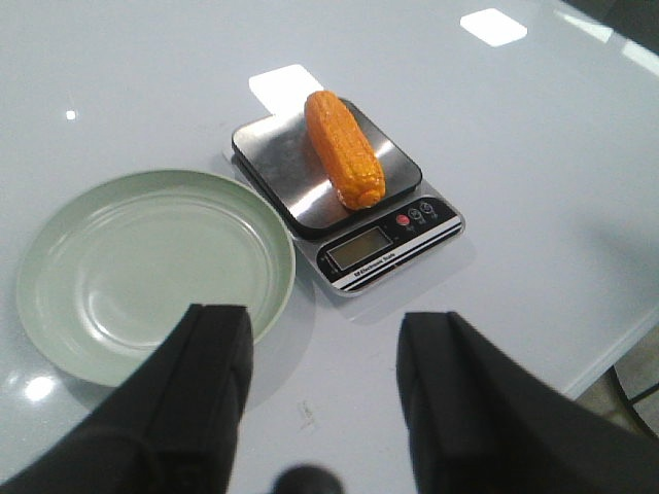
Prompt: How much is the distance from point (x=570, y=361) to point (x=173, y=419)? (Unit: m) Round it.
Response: About 0.39 m.

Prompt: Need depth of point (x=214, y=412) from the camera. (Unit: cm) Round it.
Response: About 8 cm.

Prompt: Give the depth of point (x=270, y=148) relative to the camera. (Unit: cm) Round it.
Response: About 46 cm.

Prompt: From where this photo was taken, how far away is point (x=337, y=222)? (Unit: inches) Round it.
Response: About 16 in.

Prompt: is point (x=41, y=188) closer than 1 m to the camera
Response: Yep.

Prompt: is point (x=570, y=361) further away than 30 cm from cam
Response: Yep.

